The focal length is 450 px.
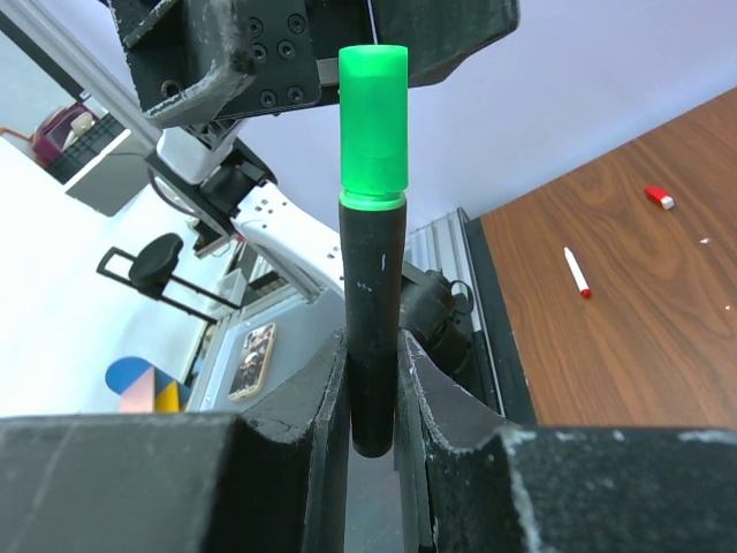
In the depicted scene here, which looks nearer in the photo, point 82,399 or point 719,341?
point 719,341

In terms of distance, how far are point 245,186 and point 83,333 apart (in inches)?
83.70

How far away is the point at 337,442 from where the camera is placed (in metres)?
0.082

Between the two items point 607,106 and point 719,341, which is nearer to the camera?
point 719,341

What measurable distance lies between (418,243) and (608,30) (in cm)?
38.9

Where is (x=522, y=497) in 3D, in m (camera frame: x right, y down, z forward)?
(0.010, 0.014, 0.030)

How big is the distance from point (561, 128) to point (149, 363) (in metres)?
2.081

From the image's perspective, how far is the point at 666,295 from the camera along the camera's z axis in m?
0.449

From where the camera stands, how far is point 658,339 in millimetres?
425

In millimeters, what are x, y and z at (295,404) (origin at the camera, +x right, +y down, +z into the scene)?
(-15, 22, 83)

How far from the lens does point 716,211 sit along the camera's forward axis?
475 mm

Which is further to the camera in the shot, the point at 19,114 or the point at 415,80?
the point at 19,114

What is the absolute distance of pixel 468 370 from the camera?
0.519 meters

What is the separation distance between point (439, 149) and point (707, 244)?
0.370m

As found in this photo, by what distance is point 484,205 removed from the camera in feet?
2.448

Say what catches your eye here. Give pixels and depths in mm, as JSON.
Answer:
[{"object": "black marker", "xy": [369, 265], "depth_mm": 105}]

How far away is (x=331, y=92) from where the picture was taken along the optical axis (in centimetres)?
17.9

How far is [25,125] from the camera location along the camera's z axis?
7.763 feet
